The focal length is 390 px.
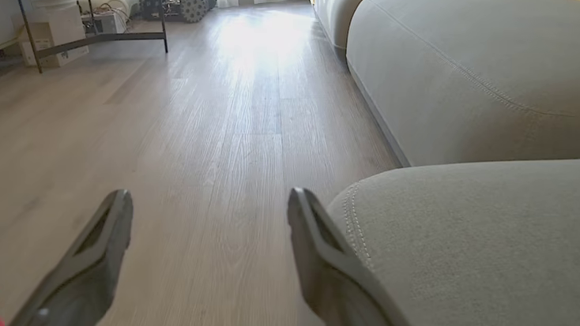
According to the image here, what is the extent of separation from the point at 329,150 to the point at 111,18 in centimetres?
212.0

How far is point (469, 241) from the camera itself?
1.064 ft

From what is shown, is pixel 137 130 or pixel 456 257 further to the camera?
pixel 137 130

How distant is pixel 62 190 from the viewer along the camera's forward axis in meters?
0.985

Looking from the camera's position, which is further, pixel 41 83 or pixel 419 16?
pixel 41 83

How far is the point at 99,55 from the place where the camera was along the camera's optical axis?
2212mm

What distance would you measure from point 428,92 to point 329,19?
1.179 metres

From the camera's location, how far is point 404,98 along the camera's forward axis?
3.059 feet

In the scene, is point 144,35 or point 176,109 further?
point 144,35

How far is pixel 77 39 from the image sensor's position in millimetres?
2137

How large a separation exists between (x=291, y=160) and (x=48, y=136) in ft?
2.884

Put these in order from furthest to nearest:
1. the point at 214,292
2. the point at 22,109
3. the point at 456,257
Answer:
the point at 22,109 > the point at 214,292 > the point at 456,257

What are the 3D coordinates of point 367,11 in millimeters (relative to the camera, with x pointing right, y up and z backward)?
(254, 506, -1362)

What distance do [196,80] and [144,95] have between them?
26.5 cm

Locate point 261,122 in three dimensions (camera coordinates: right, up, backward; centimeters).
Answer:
(-9.7, 13.6, -135.3)

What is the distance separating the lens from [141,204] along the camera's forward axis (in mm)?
942

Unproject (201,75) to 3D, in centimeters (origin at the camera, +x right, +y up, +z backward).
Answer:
(-41.5, 41.6, -181.5)

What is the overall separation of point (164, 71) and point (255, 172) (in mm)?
1101

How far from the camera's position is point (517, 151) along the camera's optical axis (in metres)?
0.600

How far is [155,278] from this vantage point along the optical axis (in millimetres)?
743

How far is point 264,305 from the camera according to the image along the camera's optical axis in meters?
0.708

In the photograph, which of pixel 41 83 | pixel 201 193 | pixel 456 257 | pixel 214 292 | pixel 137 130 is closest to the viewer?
pixel 456 257

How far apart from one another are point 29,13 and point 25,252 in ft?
5.531
